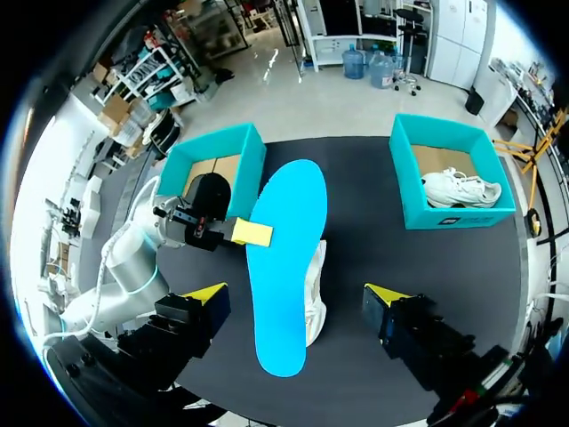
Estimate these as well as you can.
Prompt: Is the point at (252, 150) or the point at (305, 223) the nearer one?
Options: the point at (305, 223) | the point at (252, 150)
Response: the point at (305, 223)

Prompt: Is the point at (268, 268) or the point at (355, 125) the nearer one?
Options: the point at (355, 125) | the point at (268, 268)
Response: the point at (268, 268)

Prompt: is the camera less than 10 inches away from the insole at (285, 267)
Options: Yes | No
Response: Yes

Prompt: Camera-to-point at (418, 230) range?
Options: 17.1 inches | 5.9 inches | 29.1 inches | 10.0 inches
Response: 17.1 inches

